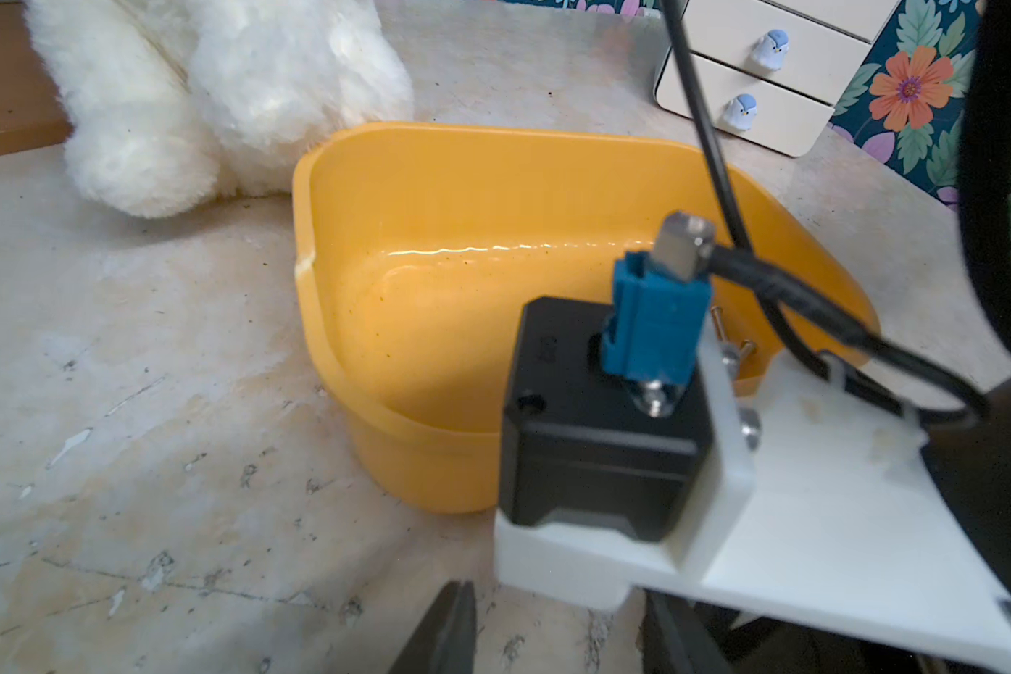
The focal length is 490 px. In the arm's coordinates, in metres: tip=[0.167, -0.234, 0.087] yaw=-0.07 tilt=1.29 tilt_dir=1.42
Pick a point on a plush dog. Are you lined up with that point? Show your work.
Plush dog: pixel (209, 42)
Going straight down, the gripper lands at: (568, 599)
Offset right in the picture: about -0.131 m
Offset up in the picture: about 0.146 m
Picture right, in the arm's axes = (cos(yaw), sin(yaw)) = (cos(-0.07), sin(-0.07)) = (0.998, -0.070)
Picture up, in the arm's axes = (-sin(yaw), cos(yaw)) = (0.070, 0.998)
Move = offset right * picture right + offset up * picture up = -0.131 * (0.998, -0.070) + 0.146 * (0.070, 0.998) = (-0.121, 0.155) m
Goal = tip + move = (0.167, -0.234) + (-0.121, 0.155) = (0.046, -0.079) m
Length of the move = sqrt((-0.121)^2 + 0.155^2) = 0.197 m
Lined up (within 0.02 m)? 0.197 >= 0.02, so no
